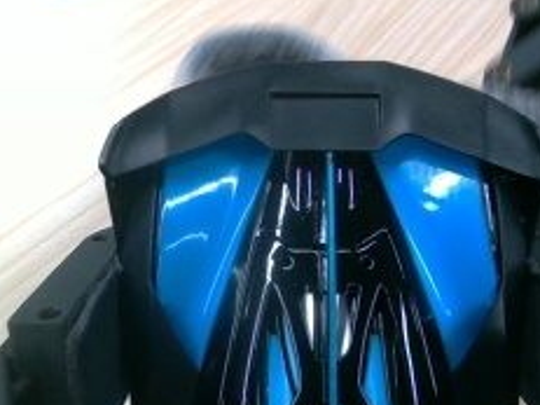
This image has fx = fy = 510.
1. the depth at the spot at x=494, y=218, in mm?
75
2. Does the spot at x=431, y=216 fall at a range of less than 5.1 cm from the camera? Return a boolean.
false
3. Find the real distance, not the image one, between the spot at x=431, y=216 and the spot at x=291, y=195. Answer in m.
0.021
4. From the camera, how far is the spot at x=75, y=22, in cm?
31.5
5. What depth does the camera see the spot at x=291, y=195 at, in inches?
3.0
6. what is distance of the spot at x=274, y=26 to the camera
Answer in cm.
32.4
